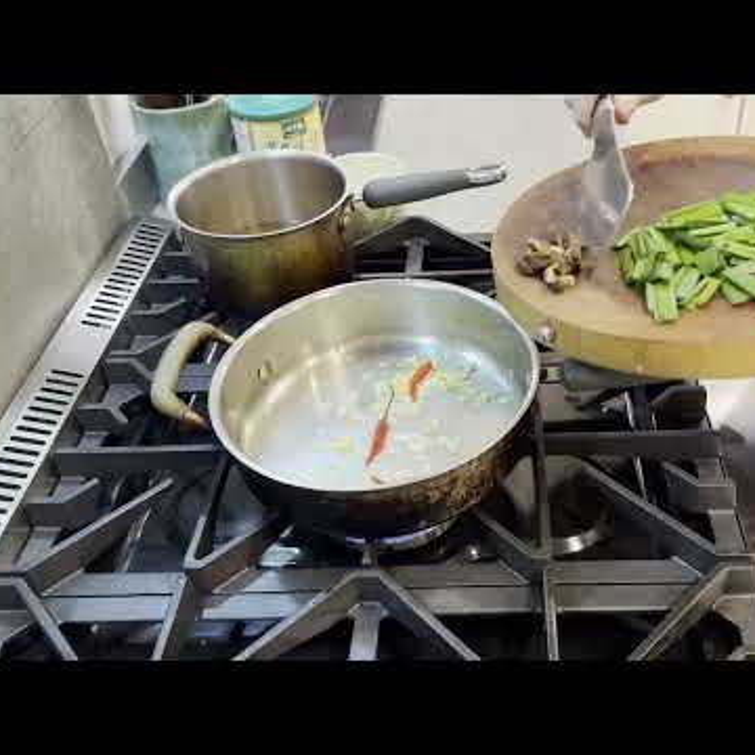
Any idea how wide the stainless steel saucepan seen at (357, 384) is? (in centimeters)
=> 21.1 centimeters
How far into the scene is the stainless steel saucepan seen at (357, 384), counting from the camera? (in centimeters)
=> 117.8 centimeters
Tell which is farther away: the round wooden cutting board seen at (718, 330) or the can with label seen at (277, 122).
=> the can with label
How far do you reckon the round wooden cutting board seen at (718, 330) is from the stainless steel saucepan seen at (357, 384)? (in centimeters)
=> 32.7 centimeters
